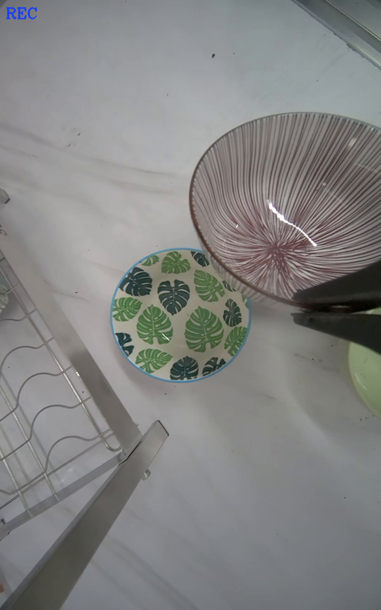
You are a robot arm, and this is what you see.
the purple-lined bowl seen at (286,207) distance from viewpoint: 139 mm.
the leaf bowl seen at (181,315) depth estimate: 241 mm.
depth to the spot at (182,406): 247 mm.
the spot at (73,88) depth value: 295 mm.
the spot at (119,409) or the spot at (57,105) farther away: The spot at (57,105).
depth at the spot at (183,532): 242 mm.
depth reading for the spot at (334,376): 216 mm.
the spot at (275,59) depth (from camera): 238 mm.
